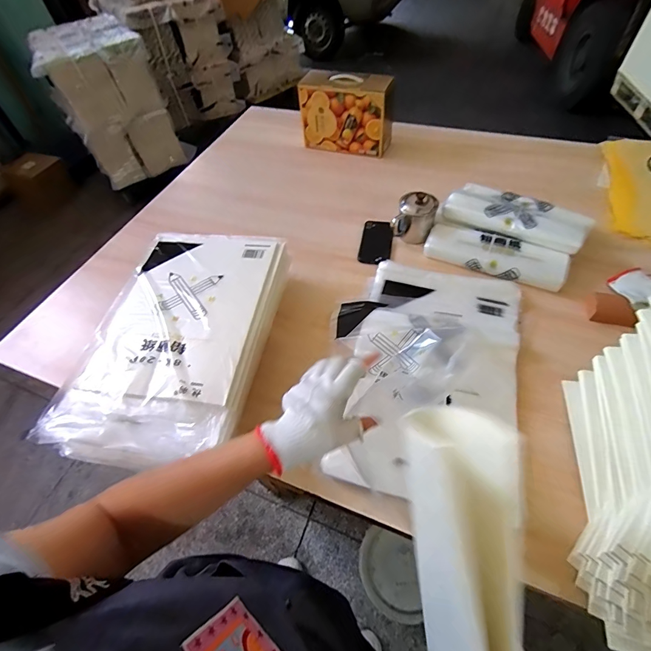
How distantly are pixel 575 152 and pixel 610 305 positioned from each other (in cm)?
55.8

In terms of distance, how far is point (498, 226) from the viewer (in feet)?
2.572

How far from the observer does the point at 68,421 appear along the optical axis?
511 millimetres

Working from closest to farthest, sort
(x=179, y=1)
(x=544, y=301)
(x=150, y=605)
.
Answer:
(x=150, y=605), (x=544, y=301), (x=179, y=1)

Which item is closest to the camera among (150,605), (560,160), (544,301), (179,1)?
(150,605)

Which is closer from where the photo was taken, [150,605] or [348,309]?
[150,605]

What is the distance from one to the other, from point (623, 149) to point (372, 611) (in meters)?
1.511

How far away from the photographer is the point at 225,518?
4.014ft

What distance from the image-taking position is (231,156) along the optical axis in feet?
3.519

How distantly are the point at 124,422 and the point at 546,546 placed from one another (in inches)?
25.34

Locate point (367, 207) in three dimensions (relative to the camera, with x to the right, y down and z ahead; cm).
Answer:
(12.3, -34.3, 103.6)

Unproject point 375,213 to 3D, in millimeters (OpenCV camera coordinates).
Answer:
(144, -321, 1018)

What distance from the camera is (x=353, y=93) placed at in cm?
96.7

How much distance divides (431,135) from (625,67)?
189.3 centimetres

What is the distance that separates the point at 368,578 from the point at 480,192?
104.4 cm

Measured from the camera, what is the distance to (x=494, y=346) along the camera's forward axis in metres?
0.669

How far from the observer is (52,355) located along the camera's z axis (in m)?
0.744

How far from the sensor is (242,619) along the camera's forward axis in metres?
0.276

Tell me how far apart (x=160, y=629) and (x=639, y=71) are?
3015mm

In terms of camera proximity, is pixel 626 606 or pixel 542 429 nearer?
pixel 626 606

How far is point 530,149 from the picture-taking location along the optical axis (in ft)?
3.292

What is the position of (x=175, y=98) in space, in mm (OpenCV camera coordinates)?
(-950, -1437, 2245)

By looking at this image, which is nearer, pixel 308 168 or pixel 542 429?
pixel 542 429
